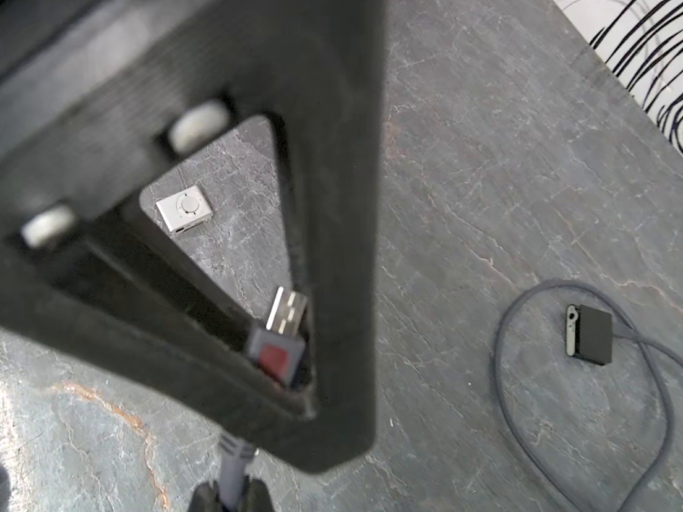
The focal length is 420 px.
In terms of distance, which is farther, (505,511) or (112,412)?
(505,511)

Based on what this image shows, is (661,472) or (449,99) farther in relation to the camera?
(449,99)

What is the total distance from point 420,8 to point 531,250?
28.7 centimetres

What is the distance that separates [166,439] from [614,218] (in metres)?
0.448

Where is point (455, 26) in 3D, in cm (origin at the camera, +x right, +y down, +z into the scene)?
(11.9, -24.1, 52.7)

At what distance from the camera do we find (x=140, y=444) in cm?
25.5

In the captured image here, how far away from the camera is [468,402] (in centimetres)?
35.1

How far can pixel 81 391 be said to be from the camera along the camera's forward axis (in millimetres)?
253

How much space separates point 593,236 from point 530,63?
19.9cm

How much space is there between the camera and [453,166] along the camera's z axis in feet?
1.449

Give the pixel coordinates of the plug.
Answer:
(280, 340)

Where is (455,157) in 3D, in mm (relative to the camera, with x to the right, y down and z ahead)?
(102, -88, 447)

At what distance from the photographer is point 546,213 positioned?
453 mm

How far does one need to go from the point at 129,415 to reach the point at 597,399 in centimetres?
36.1

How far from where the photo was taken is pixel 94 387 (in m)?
0.257

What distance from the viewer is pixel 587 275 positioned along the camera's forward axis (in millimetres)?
438

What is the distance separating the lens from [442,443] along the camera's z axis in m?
0.331

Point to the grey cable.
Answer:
(235, 462)

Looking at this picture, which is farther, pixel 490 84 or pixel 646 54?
pixel 646 54
